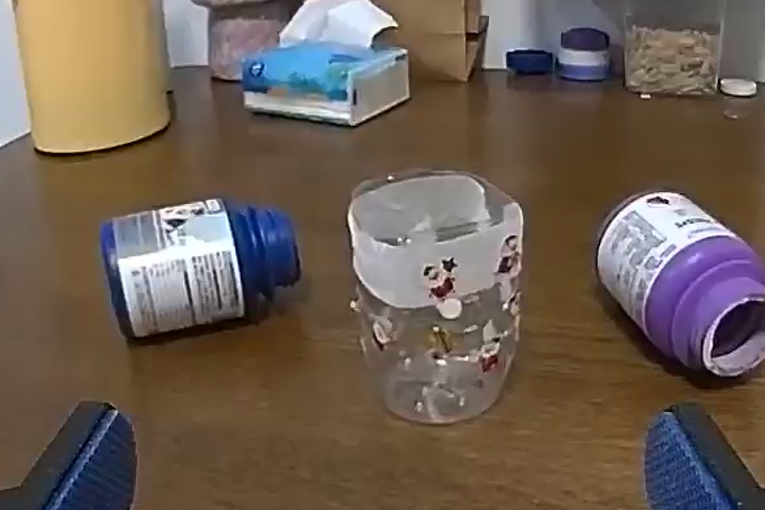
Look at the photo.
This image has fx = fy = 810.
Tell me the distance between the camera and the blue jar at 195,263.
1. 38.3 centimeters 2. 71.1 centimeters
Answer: 1
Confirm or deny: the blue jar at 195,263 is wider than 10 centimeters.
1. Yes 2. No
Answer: 2
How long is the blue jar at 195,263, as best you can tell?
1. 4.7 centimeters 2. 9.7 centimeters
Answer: 2
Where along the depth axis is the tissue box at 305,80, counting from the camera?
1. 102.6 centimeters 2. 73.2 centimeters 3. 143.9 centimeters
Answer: 2
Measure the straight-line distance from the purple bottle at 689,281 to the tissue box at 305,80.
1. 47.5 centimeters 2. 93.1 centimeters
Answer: 1
